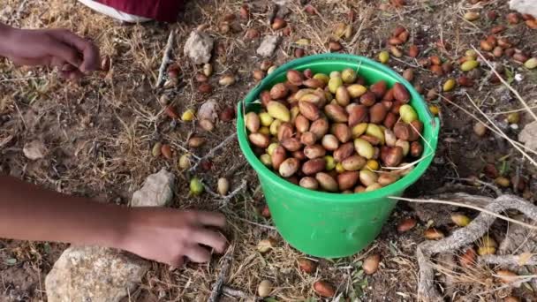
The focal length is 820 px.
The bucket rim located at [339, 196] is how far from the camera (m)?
Estimated at 1.000 meters.
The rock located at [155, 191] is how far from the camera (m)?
Estimated at 1.266 meters.
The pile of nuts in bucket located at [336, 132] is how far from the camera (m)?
Estimated at 1.075 meters.
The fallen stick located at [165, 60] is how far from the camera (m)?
Estimated at 1.436 meters.
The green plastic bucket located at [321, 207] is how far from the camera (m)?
Estimated at 1.039 meters.
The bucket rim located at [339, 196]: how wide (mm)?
Just about 252 millimeters.
